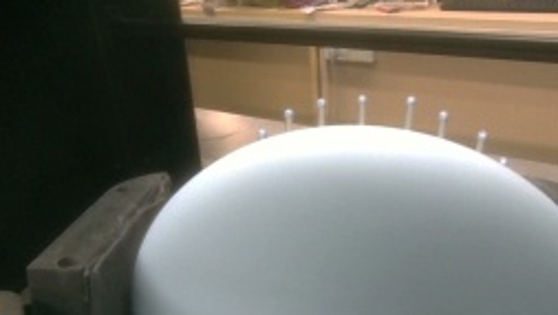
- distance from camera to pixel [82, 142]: 142 centimetres
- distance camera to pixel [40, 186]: 135 centimetres
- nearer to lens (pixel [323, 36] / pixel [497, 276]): pixel [497, 276]
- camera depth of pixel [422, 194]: 7 centimetres
